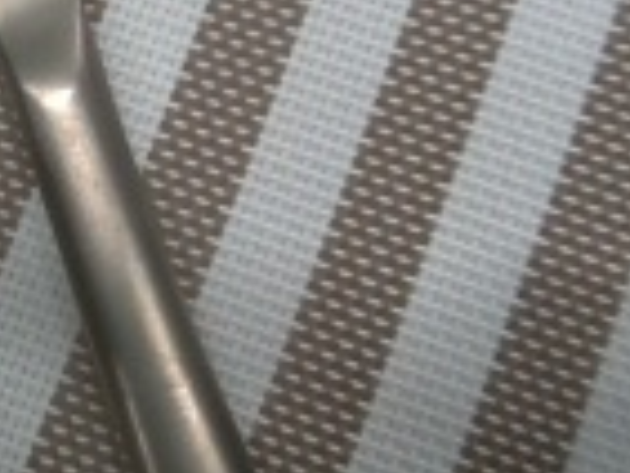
<question>Taking depth into account, what's the distance between point (x=172, y=162) and point (x=64, y=305)? Round it.</question>
<answer>2 cm.</answer>
<question>How far is point (x=525, y=448) located from point (x=60, y=278)? Round it.</question>
<answer>6 cm.</answer>
<question>distance from camera to point (x=172, y=162)? Round it.</question>
<answer>11 cm.</answer>
<question>Has point (x=60, y=278) got more than 30 cm of space between it and the camera?</question>
<answer>No.</answer>
<question>Guess how far point (x=525, y=448) is from the lens. Round it.</question>
<answer>12 cm.</answer>
